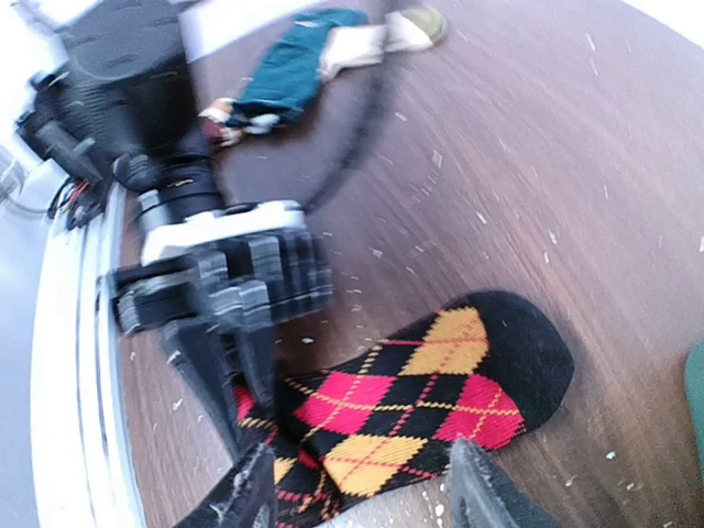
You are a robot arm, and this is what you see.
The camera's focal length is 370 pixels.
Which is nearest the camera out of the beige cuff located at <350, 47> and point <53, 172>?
The beige cuff located at <350, 47>.
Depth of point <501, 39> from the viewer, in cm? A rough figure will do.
Approx. 33 centimetres.
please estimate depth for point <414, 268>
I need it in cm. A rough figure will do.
Approx. 22 centimetres.
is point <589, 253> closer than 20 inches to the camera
Yep.
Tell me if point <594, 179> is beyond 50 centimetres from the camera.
Nope.
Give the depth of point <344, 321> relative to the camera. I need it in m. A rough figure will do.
Approx. 0.22 metres.
